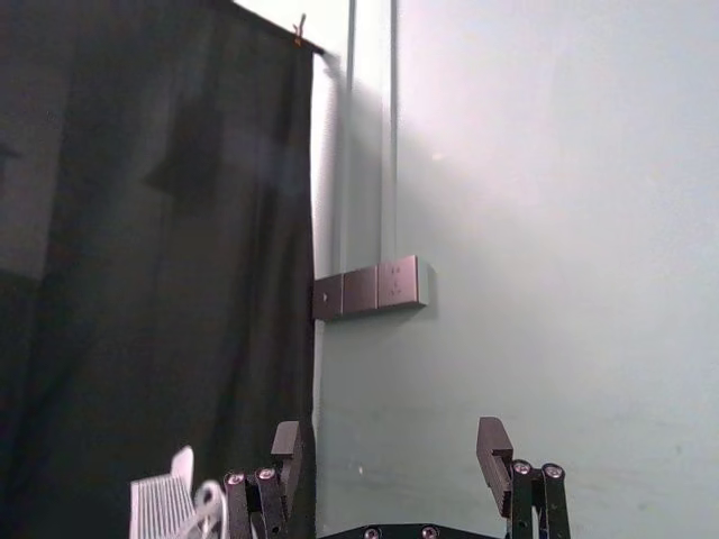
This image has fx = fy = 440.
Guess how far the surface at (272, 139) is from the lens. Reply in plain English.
0.985 m from the camera.
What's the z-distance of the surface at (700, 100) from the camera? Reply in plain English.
The camera is 0.585 m from the surface at (700, 100).
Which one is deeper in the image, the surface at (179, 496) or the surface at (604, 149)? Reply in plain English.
The surface at (604, 149) is further away.
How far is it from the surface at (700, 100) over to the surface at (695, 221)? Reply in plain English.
Roughly 0.169 m in a straight line.
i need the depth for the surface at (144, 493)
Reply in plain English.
Maybe 0.242 m.
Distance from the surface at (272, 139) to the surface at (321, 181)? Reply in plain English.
I get 0.142 m.
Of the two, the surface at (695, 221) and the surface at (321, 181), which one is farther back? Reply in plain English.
the surface at (321, 181)
